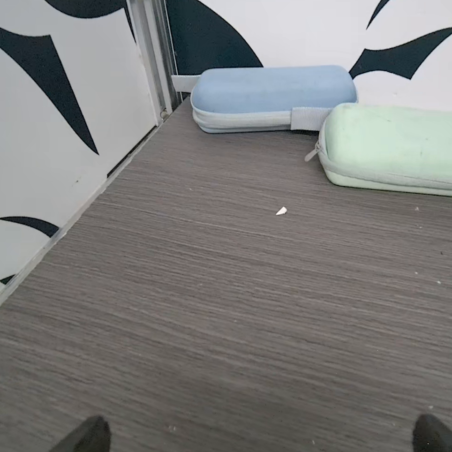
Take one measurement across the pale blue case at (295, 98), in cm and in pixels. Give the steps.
Physical size ≈ 18.0 cm
Opposite edges: (190, 102), (357, 97)
Size in the image = √((357 - 190)² + (102 - 97)²) = 167 px
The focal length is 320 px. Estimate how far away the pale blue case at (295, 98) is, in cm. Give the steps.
Depth = focal length × physical size / size in the image = 320 × 18.0 / 167 = 34.5 cm
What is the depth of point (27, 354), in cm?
18.6
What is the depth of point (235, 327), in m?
0.19
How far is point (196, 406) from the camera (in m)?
0.16
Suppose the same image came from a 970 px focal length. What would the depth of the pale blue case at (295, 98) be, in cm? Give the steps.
Depth = focal length × physical size / size in the image = 970 × 18.0 / 167 = 104.6 cm
